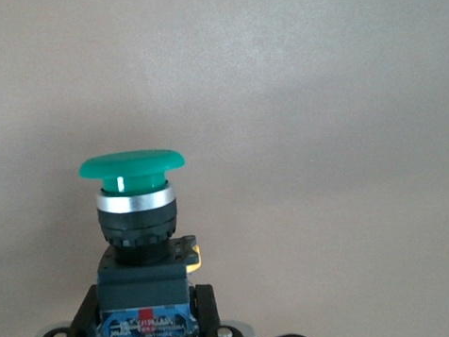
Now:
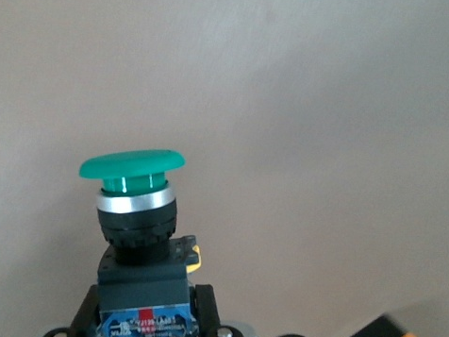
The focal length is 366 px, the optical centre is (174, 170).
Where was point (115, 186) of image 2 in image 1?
moved
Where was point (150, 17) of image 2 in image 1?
[33, 141]
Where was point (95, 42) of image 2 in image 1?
out of view
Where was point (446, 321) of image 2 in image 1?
out of view
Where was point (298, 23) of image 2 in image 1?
[189, 180]
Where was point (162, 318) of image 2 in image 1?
moved
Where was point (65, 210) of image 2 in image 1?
out of view
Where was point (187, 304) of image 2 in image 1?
moved
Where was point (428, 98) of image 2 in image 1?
[310, 279]
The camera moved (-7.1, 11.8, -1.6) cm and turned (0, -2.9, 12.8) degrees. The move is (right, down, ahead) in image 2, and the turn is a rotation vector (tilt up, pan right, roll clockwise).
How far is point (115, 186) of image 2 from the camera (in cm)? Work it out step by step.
Same point in image 1: it moved, so can't triangulate
Depth ≈ 13.3 cm
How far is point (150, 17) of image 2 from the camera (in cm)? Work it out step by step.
Same point in image 1: (33, 141)
Lens distortion: small
Without the rotation = (33, 141) rotated by (0, 2.9, -12.8) degrees = (51, 171)
Parallax in y = 171 − 17 = 154 px
Pixels from centre = 171 − 170 = 1 px
Depth = (focal length × move down − pixels from centre × move ahead) ÷ parallax = (366 × 11.8 − 1 × (-1.6)) ÷ 154 = (4318.8 − (-1.6)) ÷ 154 = 4320.4 ÷ 154 = 28.1 cm
